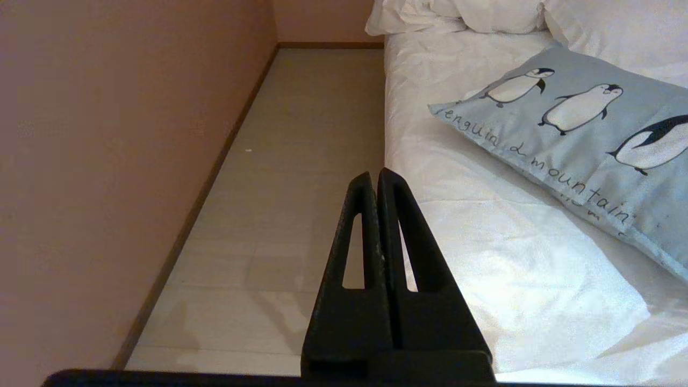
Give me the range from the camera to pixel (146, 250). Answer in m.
approximately 1.06 meters
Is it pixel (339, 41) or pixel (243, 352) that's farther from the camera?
pixel (339, 41)
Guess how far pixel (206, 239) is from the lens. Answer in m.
approximately 1.29 meters
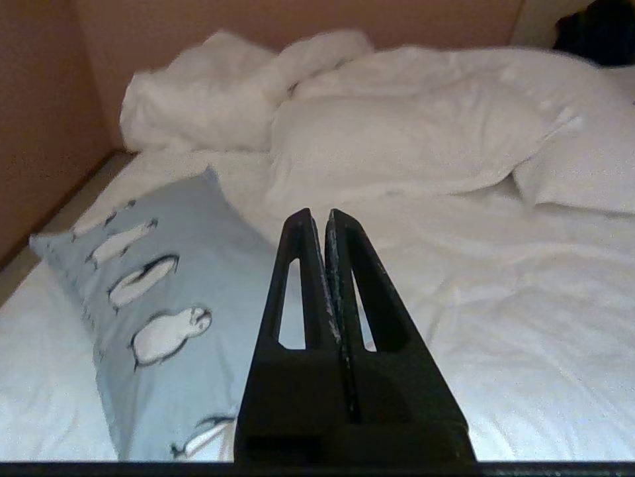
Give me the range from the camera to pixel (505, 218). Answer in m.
approximately 1.02 meters
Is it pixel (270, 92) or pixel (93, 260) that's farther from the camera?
pixel (270, 92)
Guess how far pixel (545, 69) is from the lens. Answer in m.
approximately 1.26 meters
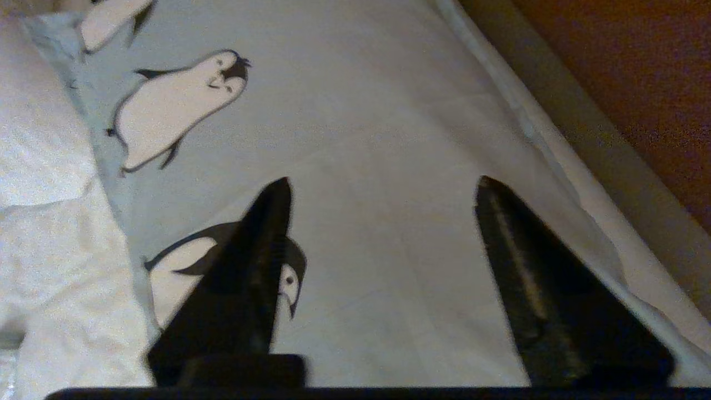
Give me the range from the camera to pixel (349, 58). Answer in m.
approximately 0.23 meters
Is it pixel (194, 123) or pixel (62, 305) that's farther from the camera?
pixel (62, 305)
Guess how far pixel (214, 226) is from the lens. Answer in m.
approximately 0.22 meters
